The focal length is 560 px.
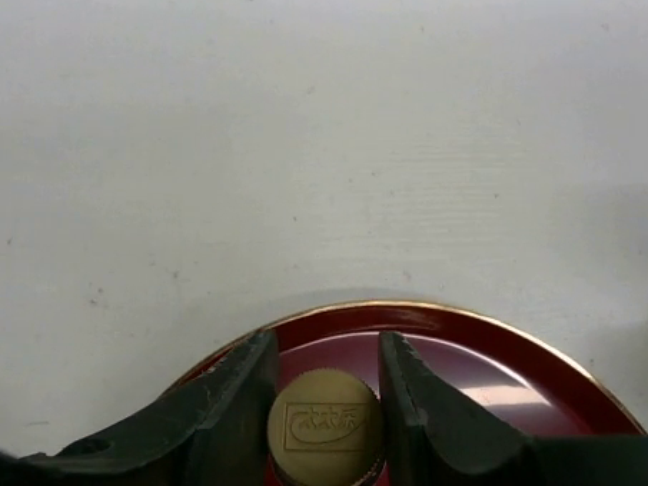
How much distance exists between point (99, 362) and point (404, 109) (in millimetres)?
232

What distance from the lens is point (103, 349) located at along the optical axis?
0.945ft

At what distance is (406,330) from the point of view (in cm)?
29.2

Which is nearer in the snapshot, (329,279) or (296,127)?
(329,279)

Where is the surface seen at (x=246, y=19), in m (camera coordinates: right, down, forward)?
(-0.050, -0.146, 0.377)

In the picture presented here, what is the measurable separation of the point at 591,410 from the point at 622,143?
18.2 cm

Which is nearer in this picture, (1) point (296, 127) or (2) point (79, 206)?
(2) point (79, 206)

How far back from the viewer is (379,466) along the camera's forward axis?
0.127m

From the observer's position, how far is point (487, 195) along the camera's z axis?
33.8cm

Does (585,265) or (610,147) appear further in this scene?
(610,147)

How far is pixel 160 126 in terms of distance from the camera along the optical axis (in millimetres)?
341

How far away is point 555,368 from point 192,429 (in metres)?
0.245

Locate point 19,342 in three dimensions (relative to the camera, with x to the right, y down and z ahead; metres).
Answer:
(-0.156, 0.051, 0.287)

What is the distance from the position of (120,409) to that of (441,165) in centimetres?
22.8

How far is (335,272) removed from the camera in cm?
31.3

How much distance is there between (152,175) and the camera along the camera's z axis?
0.328 m

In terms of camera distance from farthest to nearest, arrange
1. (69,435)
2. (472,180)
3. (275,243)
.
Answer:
(472,180), (275,243), (69,435)

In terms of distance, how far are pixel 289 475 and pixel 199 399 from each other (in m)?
0.039

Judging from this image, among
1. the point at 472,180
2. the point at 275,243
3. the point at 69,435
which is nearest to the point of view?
the point at 69,435

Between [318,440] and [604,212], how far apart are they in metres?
0.284

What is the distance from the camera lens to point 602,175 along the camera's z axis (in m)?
0.349

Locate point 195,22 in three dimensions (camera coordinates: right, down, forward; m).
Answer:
(-0.083, -0.143, 0.374)

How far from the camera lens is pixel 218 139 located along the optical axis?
340mm
